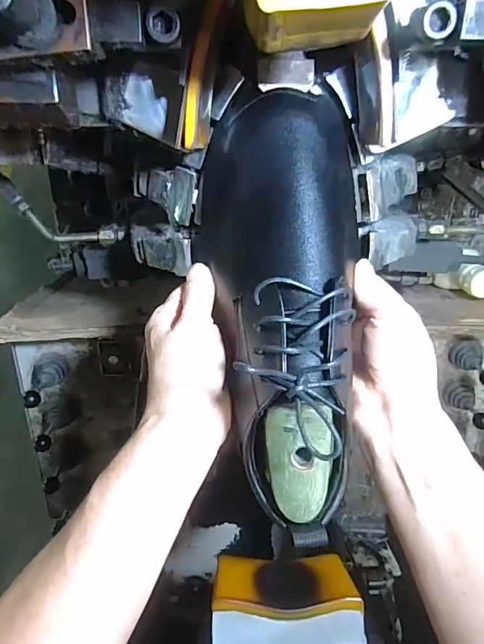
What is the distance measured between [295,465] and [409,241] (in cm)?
23.0

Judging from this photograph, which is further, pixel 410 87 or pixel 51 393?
pixel 51 393

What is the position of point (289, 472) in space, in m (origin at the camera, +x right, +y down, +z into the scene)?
(0.028, 0.090, 0.259)

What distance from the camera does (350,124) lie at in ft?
0.997

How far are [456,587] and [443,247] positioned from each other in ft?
1.071

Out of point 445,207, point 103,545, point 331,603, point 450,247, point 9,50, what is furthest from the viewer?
point 445,207

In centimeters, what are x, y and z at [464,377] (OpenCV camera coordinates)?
(31.4, 7.8, 61.4)

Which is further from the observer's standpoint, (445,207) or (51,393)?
(445,207)

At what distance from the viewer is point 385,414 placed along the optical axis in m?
0.283

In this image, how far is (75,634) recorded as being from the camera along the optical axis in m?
0.260

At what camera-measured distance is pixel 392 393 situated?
28.2 centimetres

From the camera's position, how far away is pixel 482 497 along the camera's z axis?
0.902 feet

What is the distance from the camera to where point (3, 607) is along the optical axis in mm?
265

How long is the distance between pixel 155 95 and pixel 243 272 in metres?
0.131

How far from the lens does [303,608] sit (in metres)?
0.295

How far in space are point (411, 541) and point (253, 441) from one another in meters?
0.125

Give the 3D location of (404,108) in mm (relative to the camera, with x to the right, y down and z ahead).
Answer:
(110, -145, 295)

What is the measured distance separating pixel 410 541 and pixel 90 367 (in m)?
0.451

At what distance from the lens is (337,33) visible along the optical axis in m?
0.204

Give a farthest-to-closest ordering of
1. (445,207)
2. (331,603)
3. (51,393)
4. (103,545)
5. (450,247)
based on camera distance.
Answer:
1. (445,207)
2. (51,393)
3. (450,247)
4. (331,603)
5. (103,545)

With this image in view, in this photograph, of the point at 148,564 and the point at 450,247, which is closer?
the point at 148,564

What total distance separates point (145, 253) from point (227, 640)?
0.962 ft

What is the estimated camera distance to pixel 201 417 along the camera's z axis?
28.2 cm
